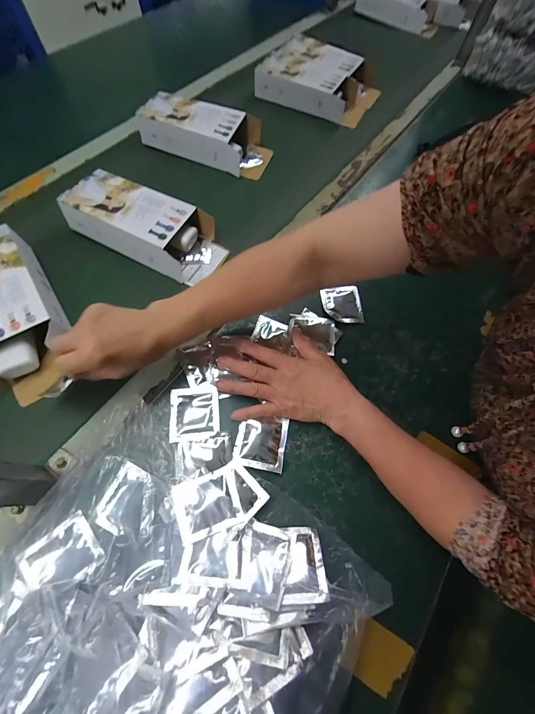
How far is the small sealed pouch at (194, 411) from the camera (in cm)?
39.2
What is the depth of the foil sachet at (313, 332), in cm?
45.2
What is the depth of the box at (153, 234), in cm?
49.4
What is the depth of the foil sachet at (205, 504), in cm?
34.0
